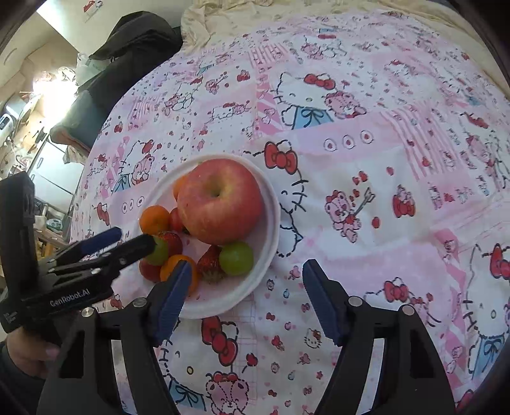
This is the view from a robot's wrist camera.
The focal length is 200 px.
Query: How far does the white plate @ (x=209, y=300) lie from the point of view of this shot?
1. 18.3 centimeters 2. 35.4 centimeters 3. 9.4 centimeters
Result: 1. 18.3 centimeters
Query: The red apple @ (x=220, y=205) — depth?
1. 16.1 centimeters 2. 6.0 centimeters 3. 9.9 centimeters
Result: 1. 16.1 centimeters
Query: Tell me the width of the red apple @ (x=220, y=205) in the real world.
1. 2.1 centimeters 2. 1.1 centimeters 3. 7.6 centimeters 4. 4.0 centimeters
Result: 3. 7.6 centimeters
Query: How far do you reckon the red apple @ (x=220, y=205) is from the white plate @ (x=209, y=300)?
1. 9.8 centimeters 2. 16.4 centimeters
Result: 1. 9.8 centimeters
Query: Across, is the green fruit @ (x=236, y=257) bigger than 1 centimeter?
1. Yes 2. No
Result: 1. Yes
